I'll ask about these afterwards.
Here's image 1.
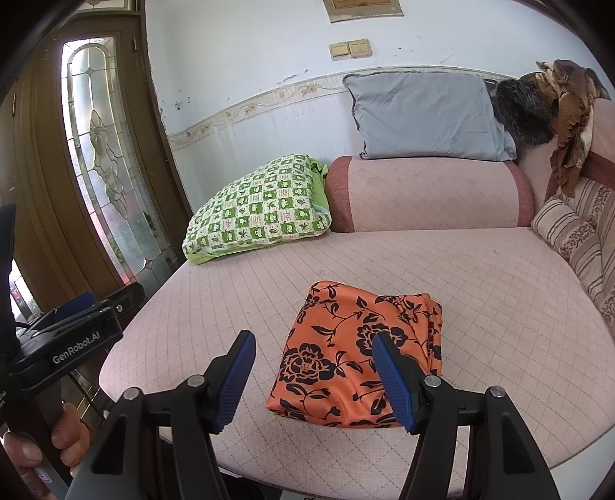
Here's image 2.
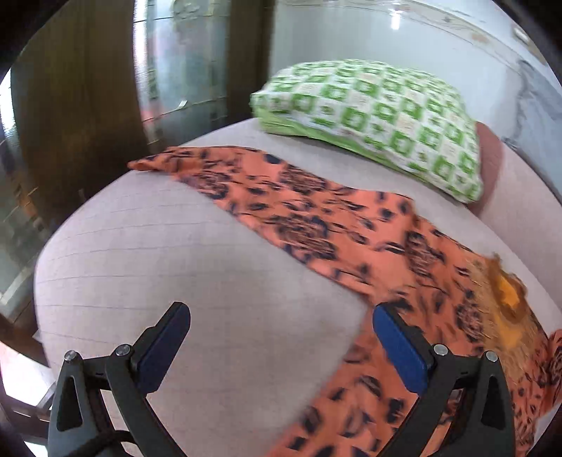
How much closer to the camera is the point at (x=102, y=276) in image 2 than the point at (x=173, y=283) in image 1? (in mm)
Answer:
538 millimeters.
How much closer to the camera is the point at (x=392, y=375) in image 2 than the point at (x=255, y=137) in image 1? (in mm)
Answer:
863 millimeters.
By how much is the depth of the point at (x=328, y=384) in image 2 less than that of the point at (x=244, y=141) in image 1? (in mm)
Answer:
880 millimeters.
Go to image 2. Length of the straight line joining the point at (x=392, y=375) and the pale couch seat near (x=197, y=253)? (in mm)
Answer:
Roughly 211 millimeters.
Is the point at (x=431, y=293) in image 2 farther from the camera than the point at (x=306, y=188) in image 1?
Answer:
No.
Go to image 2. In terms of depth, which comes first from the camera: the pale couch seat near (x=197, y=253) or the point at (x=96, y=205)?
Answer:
The pale couch seat near (x=197, y=253).
